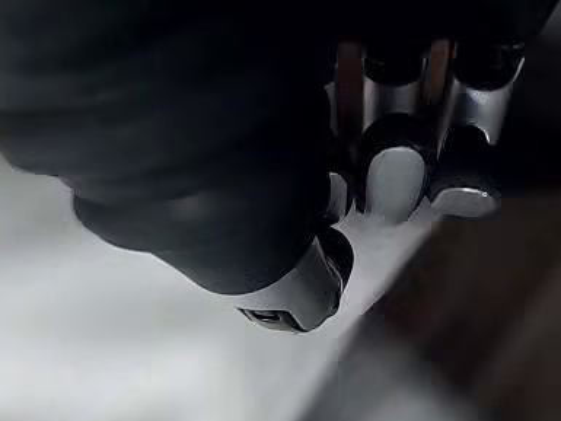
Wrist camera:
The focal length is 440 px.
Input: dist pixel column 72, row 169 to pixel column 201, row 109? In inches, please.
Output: 0.7 inches
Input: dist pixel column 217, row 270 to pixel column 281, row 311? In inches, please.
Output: 0.9 inches
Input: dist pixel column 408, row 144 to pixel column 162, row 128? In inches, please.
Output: 2.5 inches
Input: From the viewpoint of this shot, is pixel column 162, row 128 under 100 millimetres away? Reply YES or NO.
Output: YES
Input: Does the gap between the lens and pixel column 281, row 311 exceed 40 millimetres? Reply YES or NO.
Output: YES
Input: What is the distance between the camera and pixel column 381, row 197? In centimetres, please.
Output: 10.9 centimetres
